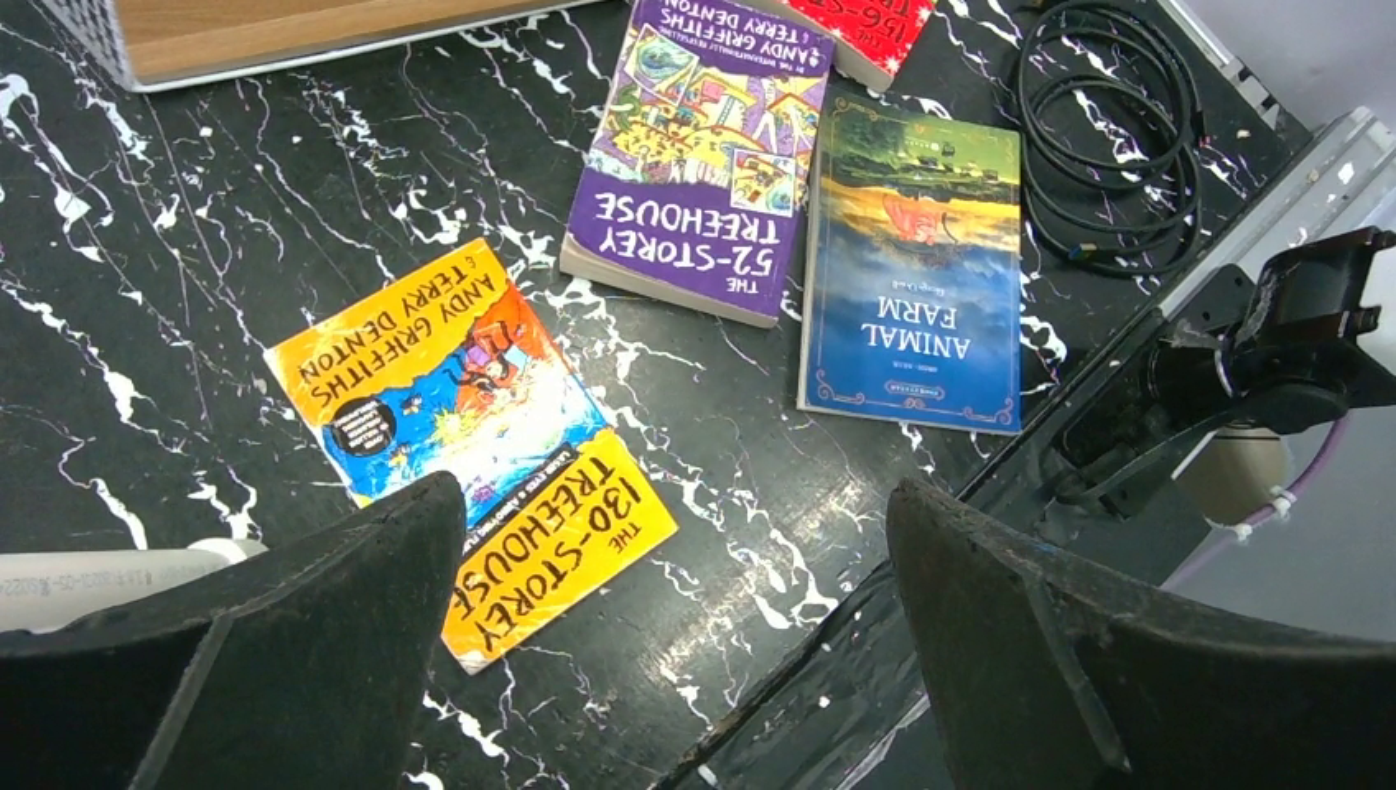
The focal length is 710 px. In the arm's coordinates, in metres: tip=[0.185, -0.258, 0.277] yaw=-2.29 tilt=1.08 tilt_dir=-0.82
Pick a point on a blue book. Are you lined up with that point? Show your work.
Blue book: at (909, 349)
Spot straight below the gripper: (600, 521)
Gap right in the image ≈ 0.190 m
Gap up in the image ≈ 0.106 m
Image right, in the arm's axes = (cos(yaw), sin(yaw)) = (cos(-2.29), sin(-2.29)) = (-0.659, -0.752)
Image up, in the arm's axes = (-sin(yaw), cos(yaw)) = (0.752, -0.659)
Move = gap right × image right + gap up × image up = 0.190 × (-0.659, -0.752) + 0.106 × (0.752, -0.659) = (-0.045, -0.213) m
Target = tip + move = (0.185, -0.258) + (-0.045, -0.213) = (0.140, -0.471) m
Length of the move = √((-0.045)² + (-0.213)²) = 0.218 m
Lined up (within 0.02 m)? 0.218 ≥ 0.02, so no
